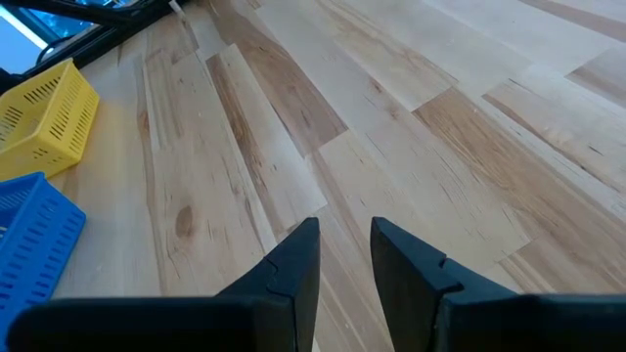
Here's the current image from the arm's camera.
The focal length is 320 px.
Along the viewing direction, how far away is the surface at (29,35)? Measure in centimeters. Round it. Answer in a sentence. From the lens, the surface at (29,35) is about 74 centimeters away.
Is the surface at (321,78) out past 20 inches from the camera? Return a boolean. False
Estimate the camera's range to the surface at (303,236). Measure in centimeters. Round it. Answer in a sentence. Looking through the camera, the surface at (303,236) is about 9 centimeters away.
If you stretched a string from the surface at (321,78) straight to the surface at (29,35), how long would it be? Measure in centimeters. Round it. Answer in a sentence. The distance from the surface at (321,78) to the surface at (29,35) is 84 centimeters.
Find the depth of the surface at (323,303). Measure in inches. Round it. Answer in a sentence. Relative to the camera, the surface at (323,303) sits at a depth of 7 inches.
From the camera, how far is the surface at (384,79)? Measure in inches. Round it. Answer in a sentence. In camera coordinates, the surface at (384,79) has a depth of 11 inches.
